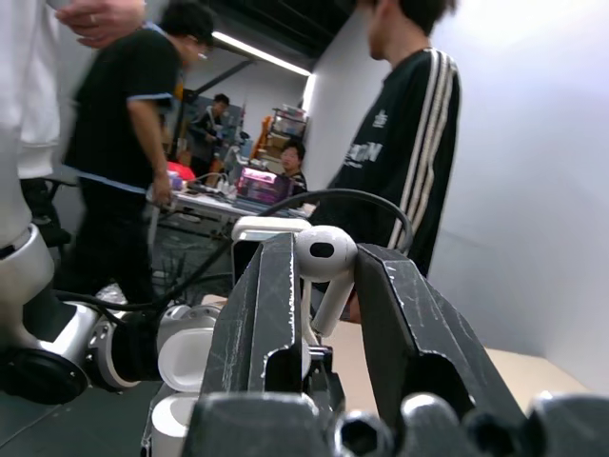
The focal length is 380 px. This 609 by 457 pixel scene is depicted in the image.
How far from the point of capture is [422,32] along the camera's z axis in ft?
3.152

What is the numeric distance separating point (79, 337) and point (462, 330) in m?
0.318

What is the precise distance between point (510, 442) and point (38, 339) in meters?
0.332

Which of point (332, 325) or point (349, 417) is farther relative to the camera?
point (332, 325)

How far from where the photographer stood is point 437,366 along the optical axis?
61mm

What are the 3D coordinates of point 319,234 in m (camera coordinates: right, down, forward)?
(0.005, 0.003, 0.101)

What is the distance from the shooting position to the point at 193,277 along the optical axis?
300 millimetres

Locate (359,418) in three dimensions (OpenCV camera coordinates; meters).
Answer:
(0.007, 0.025, 0.047)

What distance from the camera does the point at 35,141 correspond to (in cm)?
81.6

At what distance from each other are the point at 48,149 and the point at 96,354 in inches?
29.58

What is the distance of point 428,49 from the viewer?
0.858m

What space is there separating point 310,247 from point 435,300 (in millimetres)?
38

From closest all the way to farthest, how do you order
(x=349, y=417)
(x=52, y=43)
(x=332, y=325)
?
(x=349, y=417) < (x=332, y=325) < (x=52, y=43)

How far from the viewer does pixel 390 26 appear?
966 millimetres

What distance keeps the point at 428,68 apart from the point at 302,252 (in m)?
0.865

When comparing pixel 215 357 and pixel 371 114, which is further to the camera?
pixel 371 114

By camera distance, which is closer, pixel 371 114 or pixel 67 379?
pixel 67 379

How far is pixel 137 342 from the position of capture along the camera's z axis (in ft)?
0.943

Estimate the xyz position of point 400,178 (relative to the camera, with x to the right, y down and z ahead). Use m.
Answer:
(0.224, -0.103, 0.851)

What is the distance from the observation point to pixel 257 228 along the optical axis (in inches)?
8.13

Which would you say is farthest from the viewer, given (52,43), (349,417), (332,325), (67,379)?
(52,43)

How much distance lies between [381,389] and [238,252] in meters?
0.145

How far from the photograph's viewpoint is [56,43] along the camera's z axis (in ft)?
2.676
